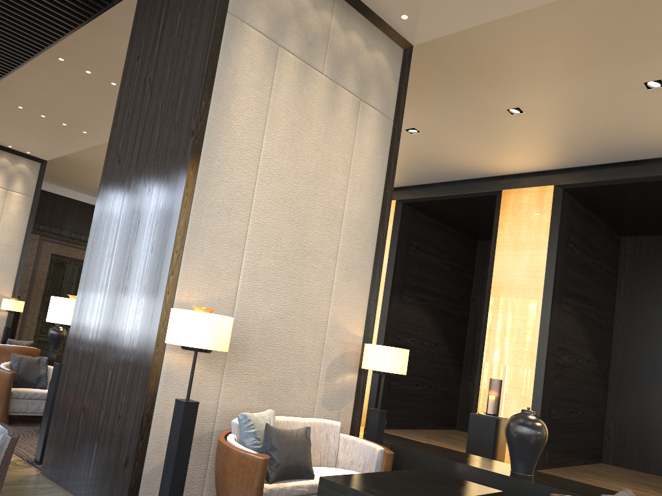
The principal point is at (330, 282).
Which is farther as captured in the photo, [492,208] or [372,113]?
[492,208]

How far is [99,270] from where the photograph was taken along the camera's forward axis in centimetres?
425

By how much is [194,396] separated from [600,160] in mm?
6732

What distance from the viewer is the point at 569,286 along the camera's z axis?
8.84 metres

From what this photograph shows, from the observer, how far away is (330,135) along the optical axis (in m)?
4.67

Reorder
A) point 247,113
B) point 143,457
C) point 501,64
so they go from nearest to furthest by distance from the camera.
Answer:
point 143,457 < point 247,113 < point 501,64

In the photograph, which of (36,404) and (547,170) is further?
(547,170)

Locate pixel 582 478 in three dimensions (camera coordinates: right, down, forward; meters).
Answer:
(3.53, 2.75, 8.02)

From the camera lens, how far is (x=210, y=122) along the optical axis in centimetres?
382

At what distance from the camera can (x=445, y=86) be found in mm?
6543

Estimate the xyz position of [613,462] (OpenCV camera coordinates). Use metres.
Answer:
(4.93, 3.15, 9.98)

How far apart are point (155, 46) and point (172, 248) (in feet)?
5.79

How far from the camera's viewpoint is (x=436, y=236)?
1141 centimetres

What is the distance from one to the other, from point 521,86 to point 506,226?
3.05 metres

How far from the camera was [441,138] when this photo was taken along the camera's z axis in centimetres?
804

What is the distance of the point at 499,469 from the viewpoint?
4295 mm

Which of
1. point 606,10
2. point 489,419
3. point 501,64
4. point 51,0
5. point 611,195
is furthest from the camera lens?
point 611,195

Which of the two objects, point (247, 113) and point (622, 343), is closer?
point (247, 113)

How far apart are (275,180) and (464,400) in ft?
29.9

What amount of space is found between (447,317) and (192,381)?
899 cm

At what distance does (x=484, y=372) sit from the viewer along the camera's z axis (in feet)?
26.9

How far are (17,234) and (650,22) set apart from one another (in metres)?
10.9

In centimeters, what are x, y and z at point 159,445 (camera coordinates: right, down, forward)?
(-108, 103, 360)
